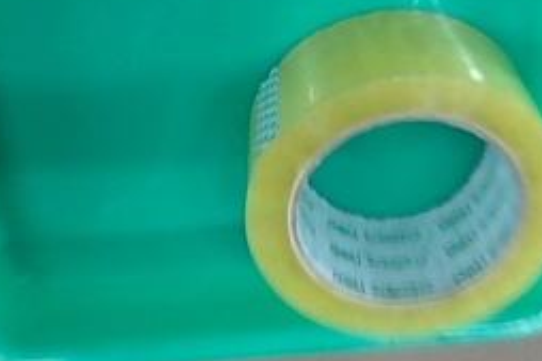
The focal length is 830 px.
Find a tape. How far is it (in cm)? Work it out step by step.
Position in the image: (432, 272)
Opposite edges: (401, 335), (422, 13)
Apparent size = √((422 - 401)² + (335 - 13)²) = 323 px
True size ≈ 11.8 cm
Distance from the camera = focal length · true size / apparent size = 830 · 11.8 / 323 = 30.3 cm
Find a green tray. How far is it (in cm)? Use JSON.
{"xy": [52, 82], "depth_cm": 30.4}
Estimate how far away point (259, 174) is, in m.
0.26
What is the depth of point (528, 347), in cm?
38.1
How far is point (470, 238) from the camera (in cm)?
31.1
